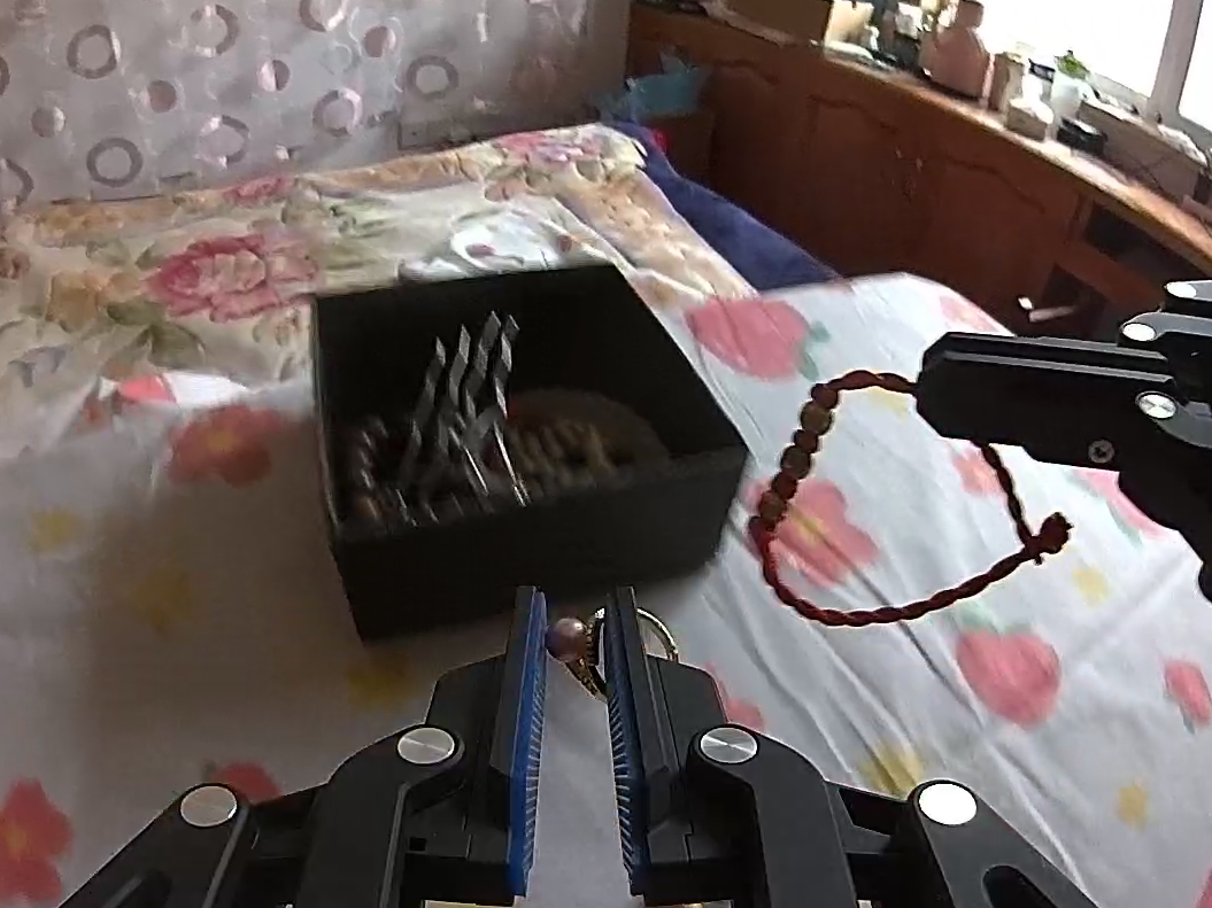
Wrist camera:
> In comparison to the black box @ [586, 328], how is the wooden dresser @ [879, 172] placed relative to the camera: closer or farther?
Farther
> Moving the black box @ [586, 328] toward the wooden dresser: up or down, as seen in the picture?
Up
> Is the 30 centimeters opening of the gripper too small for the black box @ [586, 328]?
No
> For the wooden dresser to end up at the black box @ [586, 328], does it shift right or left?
Left
